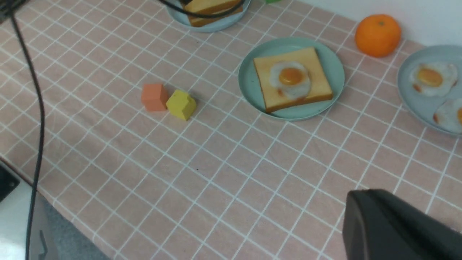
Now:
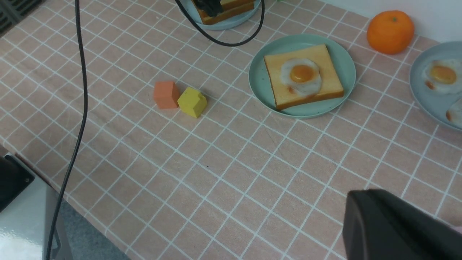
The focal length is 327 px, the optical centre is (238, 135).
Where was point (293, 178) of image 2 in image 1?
[283, 181]
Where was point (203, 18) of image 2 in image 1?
[191, 21]
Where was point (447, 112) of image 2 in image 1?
[434, 114]
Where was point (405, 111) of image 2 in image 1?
[393, 114]
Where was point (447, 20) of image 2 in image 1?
[433, 24]
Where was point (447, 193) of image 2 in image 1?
[435, 195]
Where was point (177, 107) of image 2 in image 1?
[165, 109]
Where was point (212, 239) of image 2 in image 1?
[202, 244]
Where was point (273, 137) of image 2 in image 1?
[263, 140]
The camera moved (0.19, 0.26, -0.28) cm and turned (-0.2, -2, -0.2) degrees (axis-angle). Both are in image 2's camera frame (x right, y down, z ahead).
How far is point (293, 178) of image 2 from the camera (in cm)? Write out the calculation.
Same point in image 1: (283, 181)
Lens distortion: small
With the camera's turn undone = (283, 181) rotated by (0.2, 2, 0.2) degrees = (295, 180)
Parallax in x = 295 - 293 = 2 px, too small to triangulate
Estimated depth: about 50.8 cm
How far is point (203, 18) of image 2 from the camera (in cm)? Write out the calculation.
Same point in image 1: (191, 21)
Lens distortion: small
With the camera's turn undone = (191, 21) rotated by (0.2, 2, 0.2) degrees = (203, 20)
Parallax in y = 20 - 18 = 2 px, too small to triangulate
Estimated depth: about 67.0 cm
